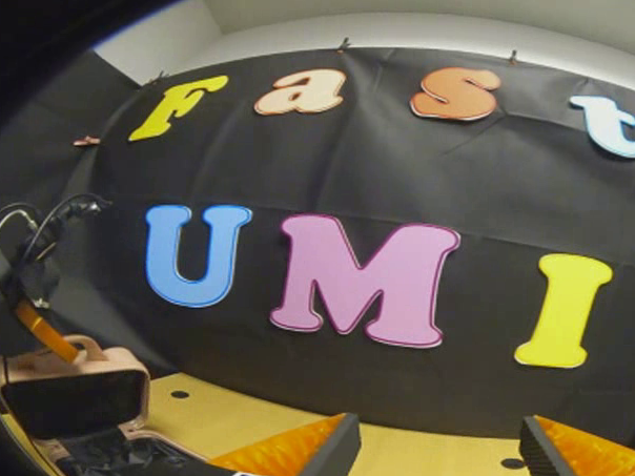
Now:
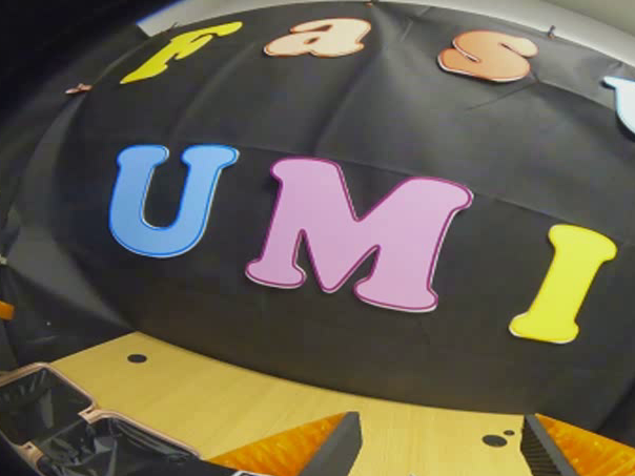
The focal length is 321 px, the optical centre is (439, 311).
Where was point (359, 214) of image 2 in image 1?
[361, 263]
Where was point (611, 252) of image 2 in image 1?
[606, 275]
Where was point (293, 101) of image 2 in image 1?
[292, 163]
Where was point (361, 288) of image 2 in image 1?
[371, 329]
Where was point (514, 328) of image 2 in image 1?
[520, 356]
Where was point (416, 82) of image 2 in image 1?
[394, 131]
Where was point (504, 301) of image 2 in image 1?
[505, 331]
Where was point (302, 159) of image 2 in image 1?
[306, 215]
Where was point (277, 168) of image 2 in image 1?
[286, 225]
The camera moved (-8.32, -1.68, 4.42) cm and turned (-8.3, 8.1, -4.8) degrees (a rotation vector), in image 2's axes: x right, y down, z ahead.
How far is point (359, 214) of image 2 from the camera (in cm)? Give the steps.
Match in image 1: (361, 263)
Lens distortion: too large to triangulate
Depth ~ 52.6 cm
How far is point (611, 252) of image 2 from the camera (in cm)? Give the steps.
Match in image 1: (606, 275)
Lens distortion: too large to triangulate
Depth ~ 59.0 cm
